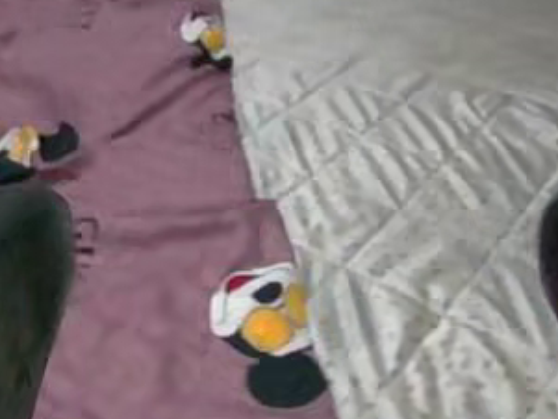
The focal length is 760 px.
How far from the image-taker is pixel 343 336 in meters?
0.588

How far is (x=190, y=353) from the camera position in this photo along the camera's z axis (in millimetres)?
539

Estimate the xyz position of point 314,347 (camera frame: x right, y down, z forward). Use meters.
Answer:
(0.026, 0.102, 0.562)

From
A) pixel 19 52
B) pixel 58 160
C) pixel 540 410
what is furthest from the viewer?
pixel 19 52

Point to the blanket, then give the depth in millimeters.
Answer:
(36,104), 773 millimeters

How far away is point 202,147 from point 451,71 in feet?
1.193

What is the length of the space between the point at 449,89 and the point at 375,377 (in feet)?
1.442

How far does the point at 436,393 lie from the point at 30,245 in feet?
1.639

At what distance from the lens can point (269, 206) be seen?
25.81 inches

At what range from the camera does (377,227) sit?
68.9 cm

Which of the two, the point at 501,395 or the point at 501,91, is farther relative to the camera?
the point at 501,91

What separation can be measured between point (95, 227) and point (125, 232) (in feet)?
0.088

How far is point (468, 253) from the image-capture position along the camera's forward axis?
26.25 inches

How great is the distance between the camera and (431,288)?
2.069 ft

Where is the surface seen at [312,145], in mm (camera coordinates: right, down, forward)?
(34, -67, 786)

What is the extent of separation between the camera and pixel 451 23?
40.51 inches

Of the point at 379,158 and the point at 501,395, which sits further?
the point at 379,158

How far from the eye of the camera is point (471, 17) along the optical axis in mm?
1049
